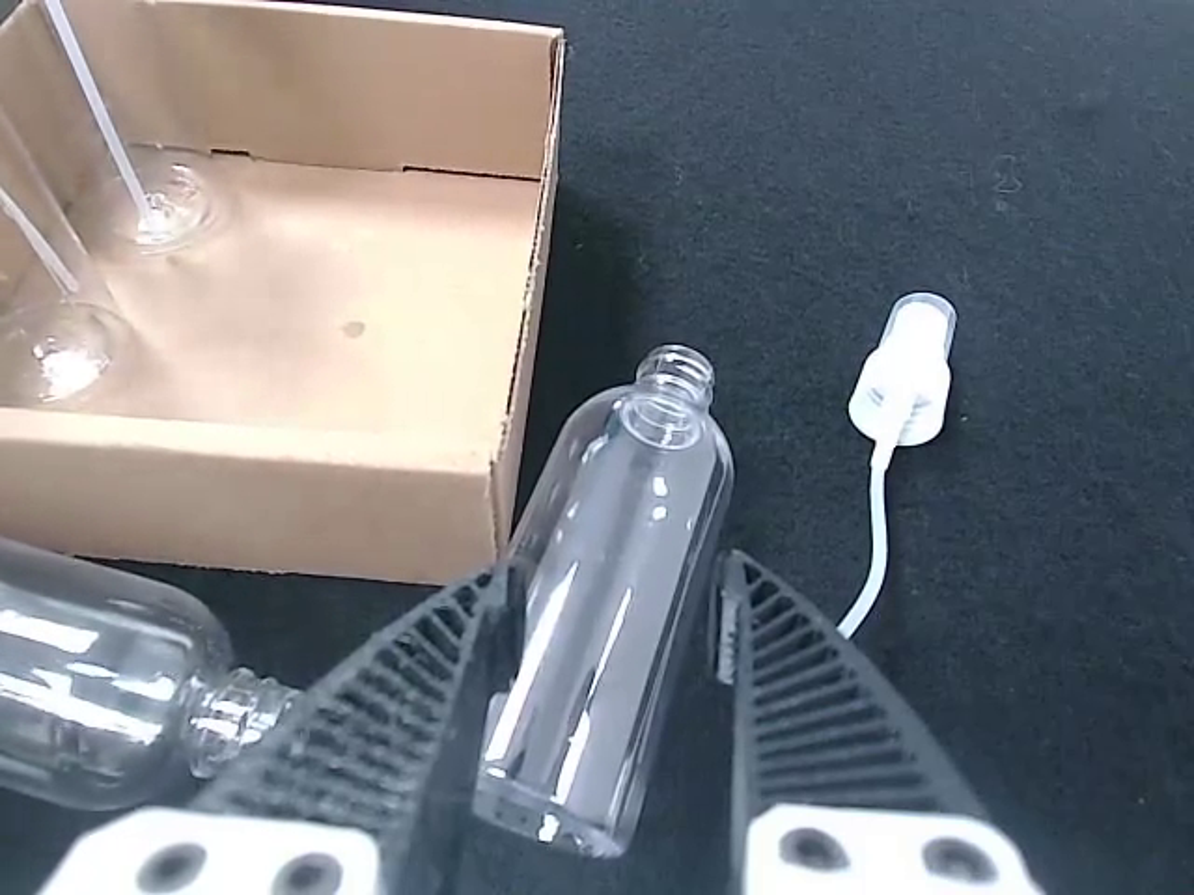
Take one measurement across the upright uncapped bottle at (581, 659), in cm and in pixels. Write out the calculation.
Physical size ≈ 11.1 cm
Edges: (530, 838), (672, 345)
Size in the image = sqrt((672 - 530)^2 + (838 - 345)^2) = 513 px
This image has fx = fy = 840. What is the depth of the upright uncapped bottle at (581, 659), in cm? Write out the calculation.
Distance = focal length * physical size / size in the image = 840 * 11.1 / 513 = 18.2 cm
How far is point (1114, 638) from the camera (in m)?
0.20
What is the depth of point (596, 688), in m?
0.15
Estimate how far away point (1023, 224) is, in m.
0.28
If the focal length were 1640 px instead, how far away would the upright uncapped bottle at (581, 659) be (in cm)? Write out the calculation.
Distance = focal length * physical size / size in the image = 1640 * 11.1 / 513 = 35.5 cm
